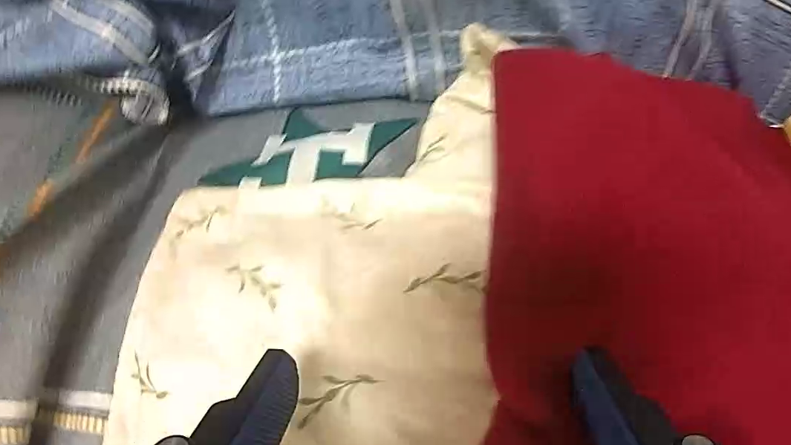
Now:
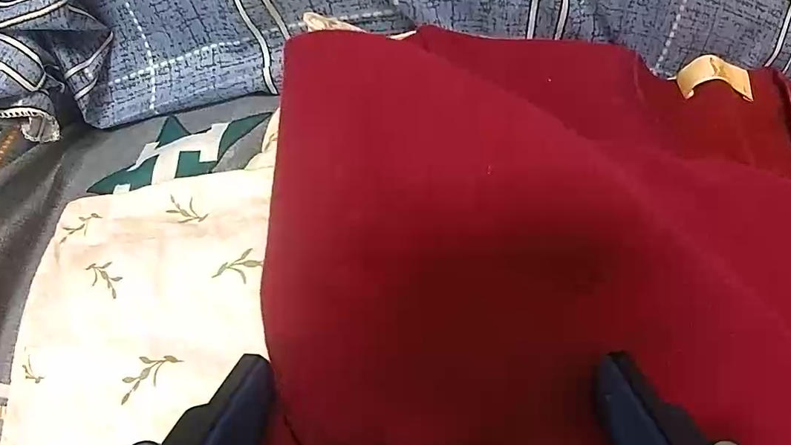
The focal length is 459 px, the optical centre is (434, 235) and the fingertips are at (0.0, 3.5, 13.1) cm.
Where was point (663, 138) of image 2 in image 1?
[785, 182]
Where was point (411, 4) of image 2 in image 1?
[574, 30]
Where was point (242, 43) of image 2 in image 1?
[387, 43]
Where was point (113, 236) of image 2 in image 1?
[249, 235]
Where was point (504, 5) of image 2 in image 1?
[653, 44]
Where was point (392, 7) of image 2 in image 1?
[553, 30]
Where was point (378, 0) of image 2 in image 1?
[539, 21]
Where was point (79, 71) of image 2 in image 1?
[193, 49]
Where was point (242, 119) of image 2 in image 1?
[388, 122]
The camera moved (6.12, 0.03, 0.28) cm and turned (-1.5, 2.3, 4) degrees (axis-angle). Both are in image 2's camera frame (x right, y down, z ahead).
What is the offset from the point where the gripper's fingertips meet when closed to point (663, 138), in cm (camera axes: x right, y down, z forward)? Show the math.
In image 1: (785, 182)
Lens distortion: too large to triangulate
Depth by eye ≈ 17.3 cm
Right of the camera ≈ 9.7 cm
Down from the camera ≈ -4.1 cm
Offset = (right, down, depth) - fingertips = (9.7, -4.1, 17.3) - (0.0, 3.5, 13.1) = (9.7, -7.6, 4.2) cm
Between the fingers? no
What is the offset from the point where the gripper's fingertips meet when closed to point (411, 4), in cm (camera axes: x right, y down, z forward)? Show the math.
In image 1: (574, 30)
Lens distortion: too large to triangulate
Depth by eye ≈ 18.9 cm
Right of the camera ≈ -1.1 cm
Down from the camera ≈ -10.5 cm
Offset = (right, down, depth) - fingertips = (-1.1, -10.5, 18.9) - (0.0, 3.5, 13.1) = (-1.1, -14.0, 5.8) cm
Between the fingers? no
